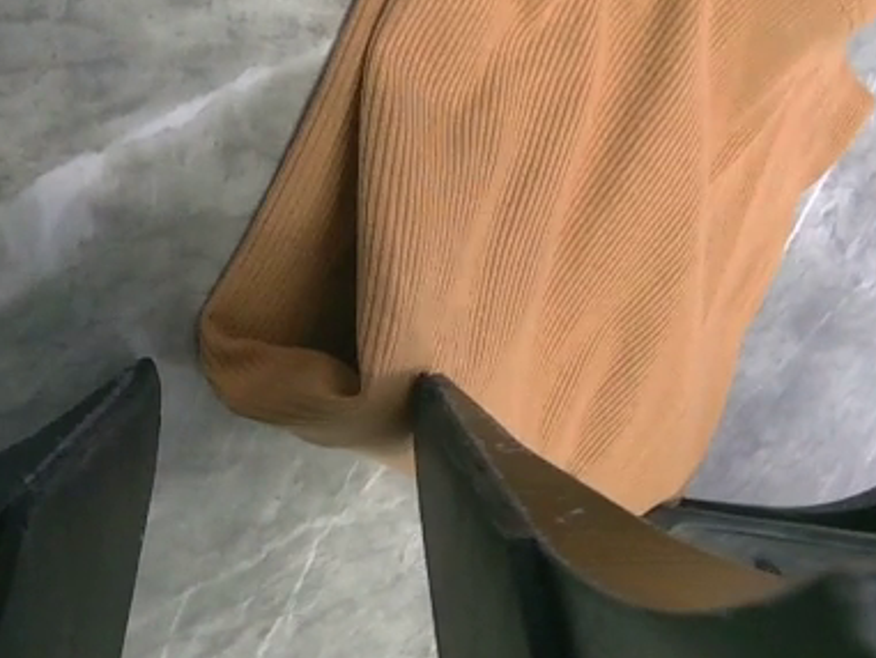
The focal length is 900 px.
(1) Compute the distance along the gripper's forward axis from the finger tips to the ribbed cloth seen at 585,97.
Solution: 2.3 inches.
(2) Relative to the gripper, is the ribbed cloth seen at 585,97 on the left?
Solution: Nope.
